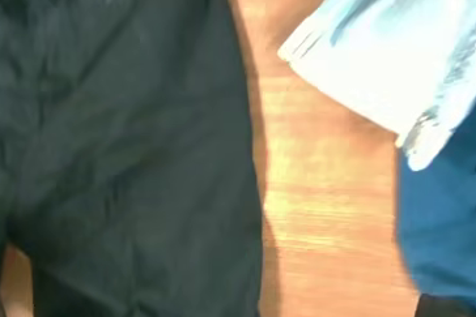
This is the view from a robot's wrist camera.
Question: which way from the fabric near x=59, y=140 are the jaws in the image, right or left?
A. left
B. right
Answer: B. right

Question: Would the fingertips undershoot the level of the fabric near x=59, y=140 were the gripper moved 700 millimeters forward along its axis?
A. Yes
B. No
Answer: B. No

